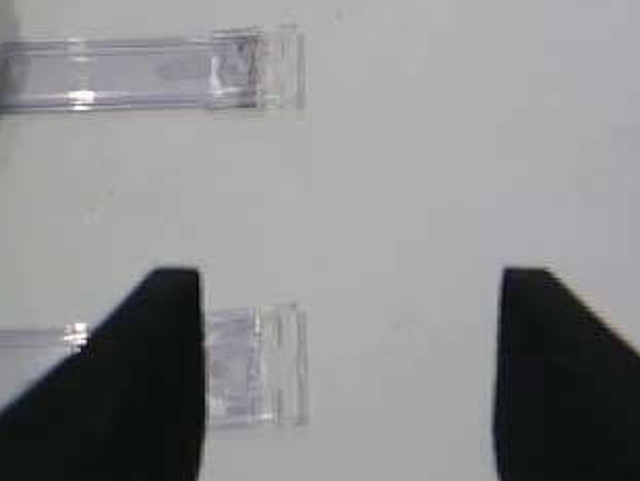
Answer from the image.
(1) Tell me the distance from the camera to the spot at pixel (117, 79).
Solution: 376 millimetres
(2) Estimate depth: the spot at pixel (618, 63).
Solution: 385 millimetres
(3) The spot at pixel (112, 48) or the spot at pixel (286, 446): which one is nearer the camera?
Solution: the spot at pixel (286, 446)
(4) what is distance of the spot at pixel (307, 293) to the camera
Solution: 332 millimetres
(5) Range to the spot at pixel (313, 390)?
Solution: 317 millimetres
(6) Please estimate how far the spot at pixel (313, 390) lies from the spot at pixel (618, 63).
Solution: 177 millimetres
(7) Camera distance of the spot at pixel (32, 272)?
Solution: 335 millimetres
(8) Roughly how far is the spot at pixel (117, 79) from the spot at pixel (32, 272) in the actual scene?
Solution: 83 millimetres
